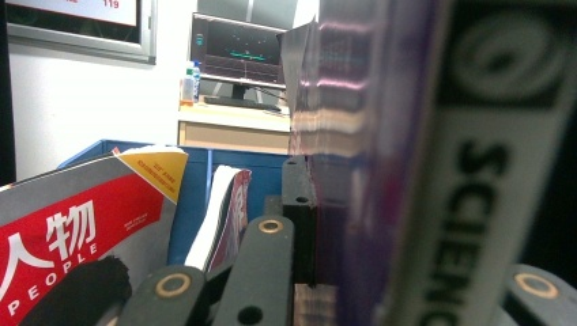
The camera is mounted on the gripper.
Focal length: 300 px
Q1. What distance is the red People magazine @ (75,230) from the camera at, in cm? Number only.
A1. 16.6

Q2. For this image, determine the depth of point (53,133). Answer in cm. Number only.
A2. 122.3

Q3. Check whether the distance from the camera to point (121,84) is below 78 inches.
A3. Yes

